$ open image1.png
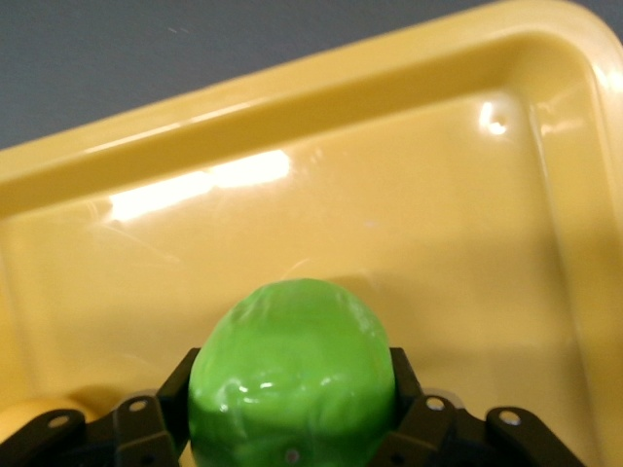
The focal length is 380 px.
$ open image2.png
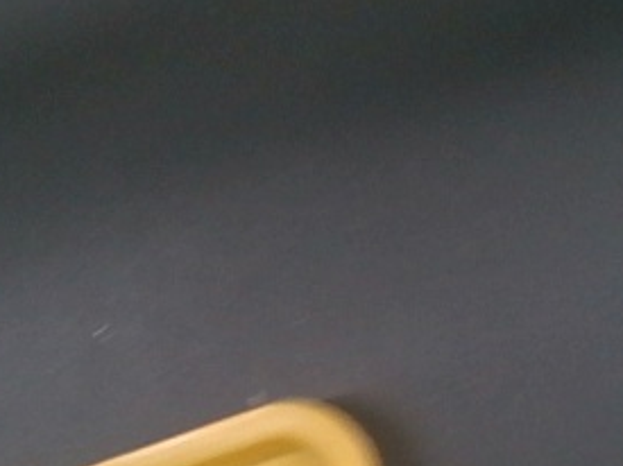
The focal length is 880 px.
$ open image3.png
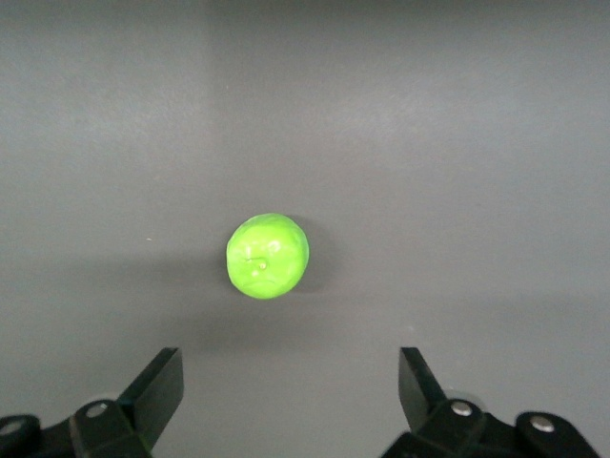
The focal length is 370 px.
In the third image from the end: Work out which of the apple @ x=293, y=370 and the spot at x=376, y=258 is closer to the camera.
the apple @ x=293, y=370
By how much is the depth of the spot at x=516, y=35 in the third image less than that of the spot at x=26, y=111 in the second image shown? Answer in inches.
3.7 inches
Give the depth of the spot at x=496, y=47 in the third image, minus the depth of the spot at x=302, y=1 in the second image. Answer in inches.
-2.9 inches
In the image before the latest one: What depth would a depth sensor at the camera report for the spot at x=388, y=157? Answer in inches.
15.4 inches
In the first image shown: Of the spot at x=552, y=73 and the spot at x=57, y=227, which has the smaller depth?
the spot at x=552, y=73
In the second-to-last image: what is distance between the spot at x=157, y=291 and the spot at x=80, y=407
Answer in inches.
2.6 inches
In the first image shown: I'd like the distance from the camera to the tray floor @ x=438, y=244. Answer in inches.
6.8 inches
